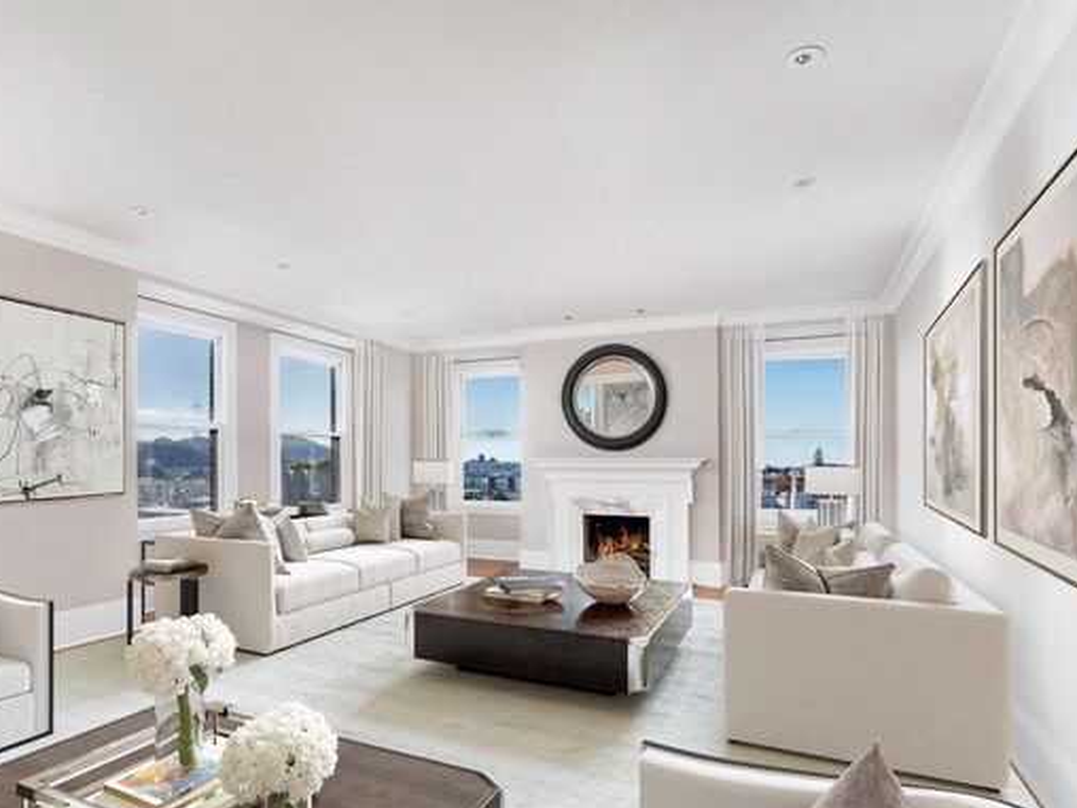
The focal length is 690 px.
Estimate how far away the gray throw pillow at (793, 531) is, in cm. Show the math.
Opposite edges: (793, 510), (793, 551)
Actual span: about 28.5 cm
Span in pixels = 551 - 510 = 41 px
Distance = focal length * actual span / span in pixels = 690 * 28.5 / 41 = 479.6 cm
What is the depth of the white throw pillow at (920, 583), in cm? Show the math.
Opposite edges: (892, 586), (954, 586)
Actual span: about 23.2 cm
Span in pixels = 954 - 892 = 62 px
Distance = focal length * actual span / span in pixels = 690 * 23.2 / 62 = 258.2 cm
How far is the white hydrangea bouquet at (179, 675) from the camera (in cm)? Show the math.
Opposite edges: (183, 615), (183, 769)
Actual span: about 36.8 cm
Span in pixels = 769 - 615 = 154 px
Distance = focal length * actual span / span in pixels = 690 * 36.8 / 154 = 164.9 cm
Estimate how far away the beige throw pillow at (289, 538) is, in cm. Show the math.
Opposite edges: (283, 513), (298, 562)
Actual span: about 35.0 cm
Span in pixels = sqrt((298 - 283)^2 + (562 - 513)^2) = 51 px
Distance = focal length * actual span / span in pixels = 690 * 35.0 / 51 = 473.5 cm
